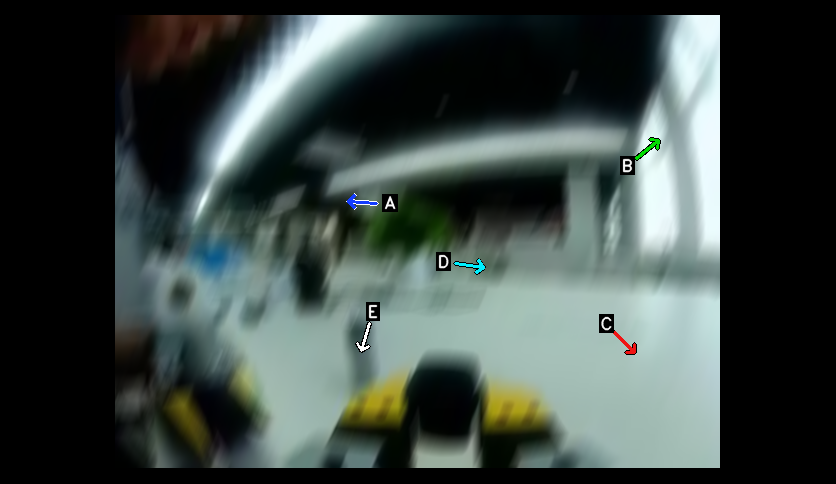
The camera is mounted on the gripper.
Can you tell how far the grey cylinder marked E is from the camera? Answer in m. 0.25 m
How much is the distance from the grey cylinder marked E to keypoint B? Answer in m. 3.53 m
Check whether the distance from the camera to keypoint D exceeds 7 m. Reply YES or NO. NO
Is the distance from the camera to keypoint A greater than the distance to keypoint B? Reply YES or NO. YES
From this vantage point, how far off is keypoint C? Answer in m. 0.25 m
